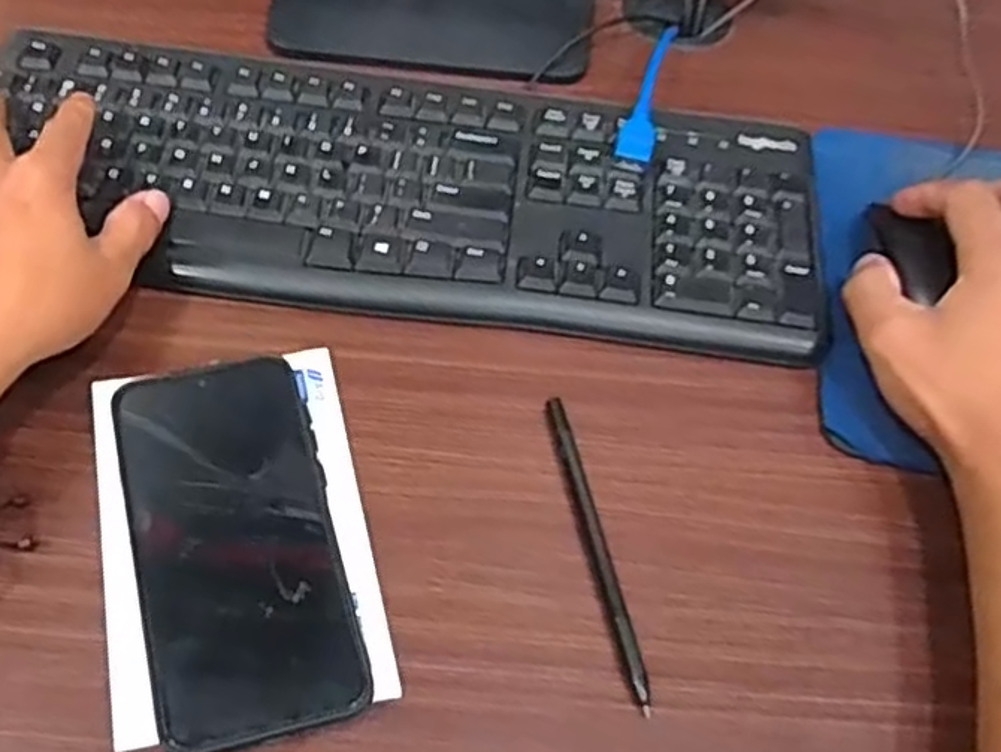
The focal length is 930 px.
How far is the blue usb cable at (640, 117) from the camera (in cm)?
48.6
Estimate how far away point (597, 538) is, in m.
0.381
